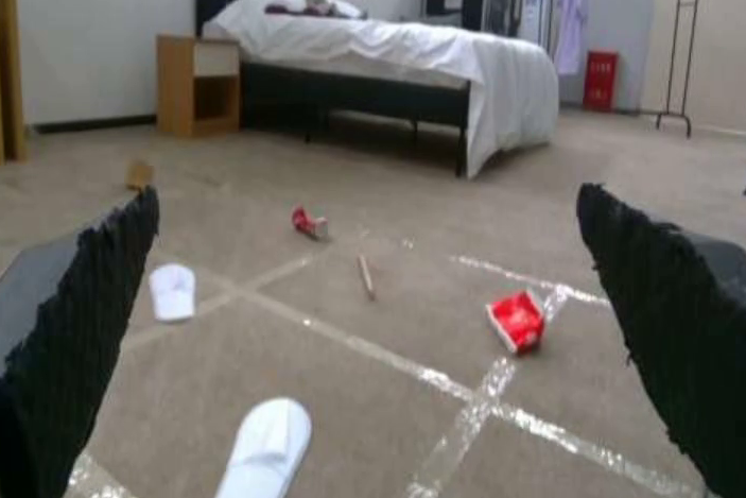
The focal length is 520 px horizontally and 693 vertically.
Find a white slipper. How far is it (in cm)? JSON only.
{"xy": [273, 438], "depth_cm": 79.5}
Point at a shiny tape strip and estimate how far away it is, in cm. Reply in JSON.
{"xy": [517, 416], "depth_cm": 90.4}
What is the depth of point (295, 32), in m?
3.099
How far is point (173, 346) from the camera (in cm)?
103.4
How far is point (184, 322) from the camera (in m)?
1.121
